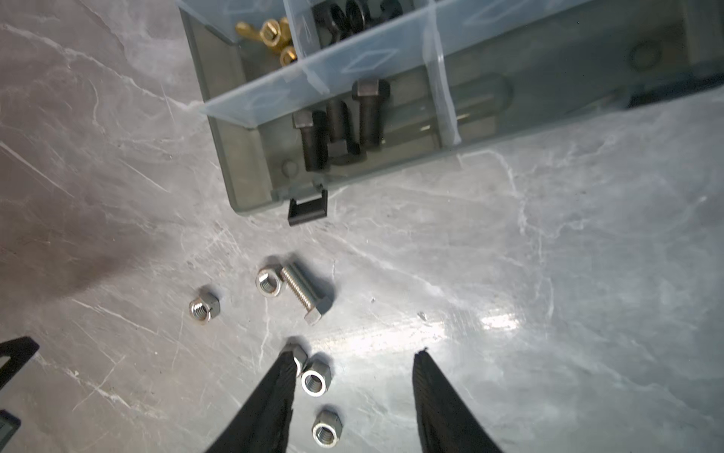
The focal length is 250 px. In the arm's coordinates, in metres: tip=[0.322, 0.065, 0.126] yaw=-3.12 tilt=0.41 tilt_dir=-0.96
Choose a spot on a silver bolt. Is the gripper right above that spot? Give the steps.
Silver bolt: at (300, 287)
Where the gripper would land: (390, 270)
Offset right in the image ~ -0.072 m
Offset up in the image ~ -0.014 m
Image right, in the arm's axes = (cos(yaw), sin(yaw)) = (cos(-3.12), sin(-3.12)) = (-1.000, -0.022)
Image up, in the arm's axes = (-sin(yaw), cos(yaw)) = (0.022, -1.000)
Move = offset right * image right + offset up * image up = -0.072 * (-1.000, -0.022) + (-0.014) * (0.022, -1.000) = (0.072, 0.016) m
Goal = tip + move = (0.322, 0.065) + (0.072, 0.016) = (0.394, 0.081) m
Length of the move = sqrt(0.072**2 + 0.016**2) = 0.074 m
Lined up (within 0.02 m)? 0.074 >= 0.02, so no
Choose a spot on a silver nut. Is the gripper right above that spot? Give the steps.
Silver nut: at (328, 425)
Where the gripper would land: (390, 270)
Offset right in the image ~ -0.051 m
Offset up in the image ~ -0.133 m
Image right, in the arm's axes = (cos(yaw), sin(yaw)) = (cos(-3.12), sin(-3.12)) = (-1.000, -0.022)
Image up, in the arm's axes = (-sin(yaw), cos(yaw)) = (0.022, -1.000)
Move = offset right * image right + offset up * image up = -0.051 * (-1.000, -0.022) + (-0.133) * (0.022, -1.000) = (0.048, 0.134) m
Goal = tip + move = (0.322, 0.065) + (0.048, 0.134) = (0.370, 0.199) m
Length of the move = sqrt(0.048**2 + 0.134**2) = 0.142 m
Lined up (within 0.02 m)? 0.142 >= 0.02, so no
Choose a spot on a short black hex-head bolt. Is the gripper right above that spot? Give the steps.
Short black hex-head bolt: at (370, 90)
Where the gripper would land: (390, 270)
Offset right in the image ~ -0.013 m
Offset up in the image ~ 0.122 m
Image right, in the arm's axes = (cos(yaw), sin(yaw)) = (cos(-3.12), sin(-3.12)) = (-1.000, -0.022)
Image up, in the arm's axes = (-sin(yaw), cos(yaw)) = (0.022, -1.000)
Move = offset right * image right + offset up * image up = -0.013 * (-1.000, -0.022) + 0.122 * (0.022, -1.000) = (0.016, -0.122) m
Goal = tip + move = (0.322, 0.065) + (0.016, -0.122) = (0.338, -0.057) m
Length of the move = sqrt(0.016**2 + (-0.122)**2) = 0.123 m
Lined up (within 0.02 m)? 0.123 >= 0.02, so no
